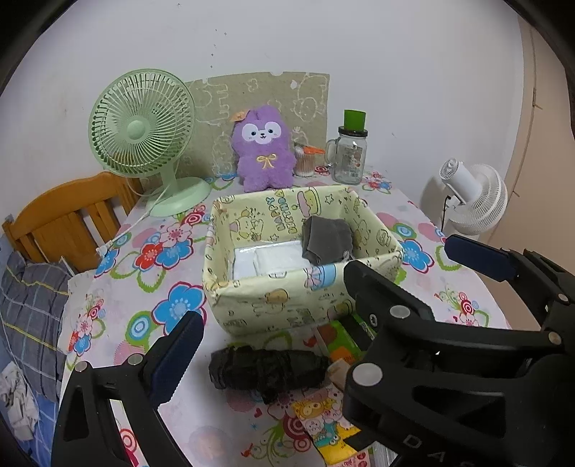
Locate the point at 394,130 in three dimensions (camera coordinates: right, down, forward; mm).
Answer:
(333, -385, 574)

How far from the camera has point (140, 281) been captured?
0.975ft

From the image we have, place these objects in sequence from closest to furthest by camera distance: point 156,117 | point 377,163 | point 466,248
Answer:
point 466,248, point 156,117, point 377,163

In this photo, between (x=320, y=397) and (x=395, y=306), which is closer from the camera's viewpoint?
(x=395, y=306)

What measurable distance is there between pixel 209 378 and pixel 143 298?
0.542ft

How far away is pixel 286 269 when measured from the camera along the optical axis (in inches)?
10.99

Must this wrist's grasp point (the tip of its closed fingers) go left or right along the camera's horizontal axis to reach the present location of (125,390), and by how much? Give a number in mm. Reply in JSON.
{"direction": "left", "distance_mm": 56}

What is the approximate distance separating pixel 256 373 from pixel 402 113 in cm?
76.2

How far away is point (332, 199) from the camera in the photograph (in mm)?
313

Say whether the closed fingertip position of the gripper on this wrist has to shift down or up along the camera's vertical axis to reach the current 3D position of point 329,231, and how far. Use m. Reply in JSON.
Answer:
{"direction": "up", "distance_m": 0.061}

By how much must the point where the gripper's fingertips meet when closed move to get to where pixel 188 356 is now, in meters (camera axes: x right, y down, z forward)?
(-0.047, 0.014, -0.044)

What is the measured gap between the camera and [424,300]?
26.9cm

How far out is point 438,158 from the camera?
2.157ft

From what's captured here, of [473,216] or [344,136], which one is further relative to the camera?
[473,216]

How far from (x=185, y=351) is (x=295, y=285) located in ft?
0.366

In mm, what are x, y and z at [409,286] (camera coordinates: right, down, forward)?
(177, 51, 289)

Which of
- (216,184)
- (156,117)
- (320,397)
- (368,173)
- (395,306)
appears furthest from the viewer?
(368,173)

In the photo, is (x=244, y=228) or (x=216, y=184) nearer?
(x=244, y=228)

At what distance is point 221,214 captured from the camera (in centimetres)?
27.7

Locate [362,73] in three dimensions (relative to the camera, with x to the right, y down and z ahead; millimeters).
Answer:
(203, -497, 443)

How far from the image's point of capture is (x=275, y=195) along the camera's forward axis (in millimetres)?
292

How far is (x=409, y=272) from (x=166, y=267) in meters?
0.389

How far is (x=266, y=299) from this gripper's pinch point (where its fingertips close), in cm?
6.0

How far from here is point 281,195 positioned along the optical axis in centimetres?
29.4

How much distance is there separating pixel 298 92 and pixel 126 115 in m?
0.419

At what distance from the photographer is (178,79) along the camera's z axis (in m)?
0.256

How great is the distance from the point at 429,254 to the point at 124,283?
0.532m
